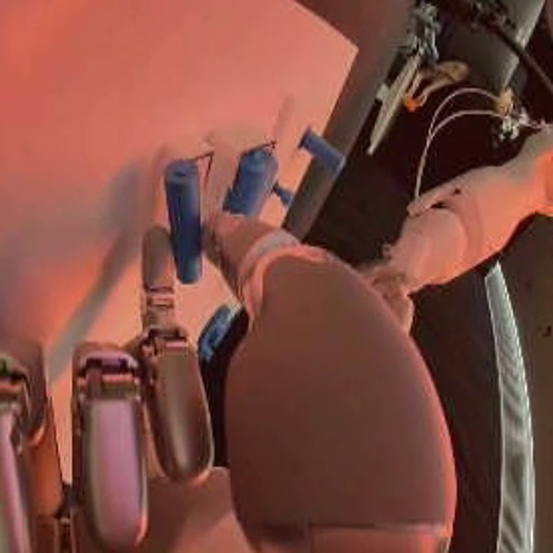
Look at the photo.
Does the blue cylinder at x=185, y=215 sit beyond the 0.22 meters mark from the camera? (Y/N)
N.
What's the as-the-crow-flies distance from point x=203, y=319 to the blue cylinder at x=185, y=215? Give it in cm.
20.6 centimeters.
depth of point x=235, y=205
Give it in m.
0.151 meters.
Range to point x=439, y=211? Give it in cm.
39.3 centimeters.
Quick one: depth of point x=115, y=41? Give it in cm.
6.3 centimeters.
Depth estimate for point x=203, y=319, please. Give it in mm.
315 millimeters.
